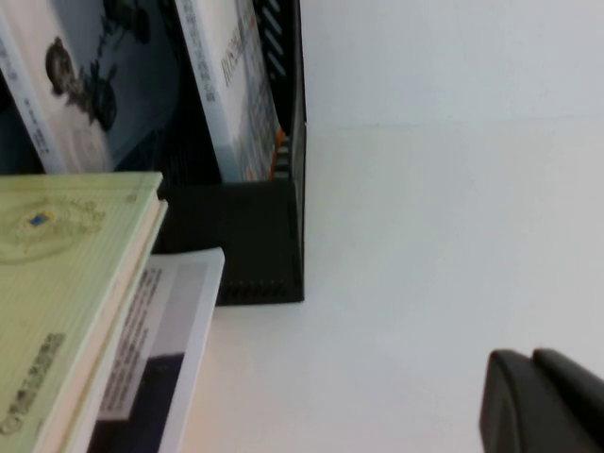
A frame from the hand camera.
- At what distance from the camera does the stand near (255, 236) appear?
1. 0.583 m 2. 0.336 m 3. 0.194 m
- 2. 0.336 m
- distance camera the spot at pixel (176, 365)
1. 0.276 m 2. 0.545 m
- 1. 0.276 m
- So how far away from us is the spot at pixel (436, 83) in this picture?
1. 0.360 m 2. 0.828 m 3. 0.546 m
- 3. 0.546 m
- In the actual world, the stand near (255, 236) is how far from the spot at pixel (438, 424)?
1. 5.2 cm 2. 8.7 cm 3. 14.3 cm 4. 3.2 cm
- 3. 14.3 cm
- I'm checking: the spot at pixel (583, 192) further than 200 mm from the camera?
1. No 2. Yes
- 2. Yes
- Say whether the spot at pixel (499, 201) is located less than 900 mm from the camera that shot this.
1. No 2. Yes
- 2. Yes
